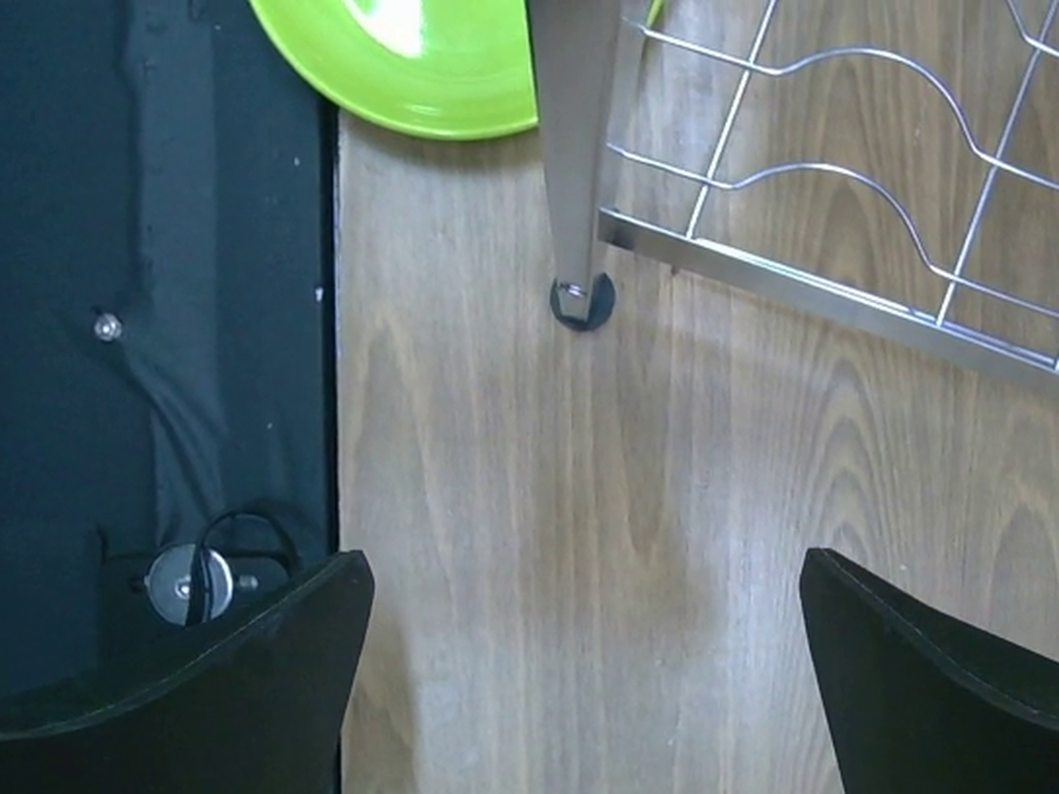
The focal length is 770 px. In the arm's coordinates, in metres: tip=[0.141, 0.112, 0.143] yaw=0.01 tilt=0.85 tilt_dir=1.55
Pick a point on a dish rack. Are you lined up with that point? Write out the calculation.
Dish rack: at (591, 41)
Where the gripper would land, going straight down: (585, 515)
Gap right in the image ≈ 0.003 m
Gap up in the image ≈ 0.070 m
Image right, in the arm's axes = (cos(yaw), sin(yaw)) = (cos(0.01), sin(0.01)) = (1.000, 0.010)
Image up, in the arm's axes = (-sin(yaw), cos(yaw)) = (-0.010, 1.000)
Move = gap right × image right + gap up × image up = 0.003 × (1.000, 0.010) + 0.070 × (-0.010, 1.000) = (0.002, 0.070) m
Target = tip + move = (0.141, 0.112) + (0.002, 0.070) = (0.143, 0.182) m
Distance to move = √(0.002² + 0.070²) = 0.070 m
Lined up (within 0.02 m)? 0.070 ≥ 0.02, so no
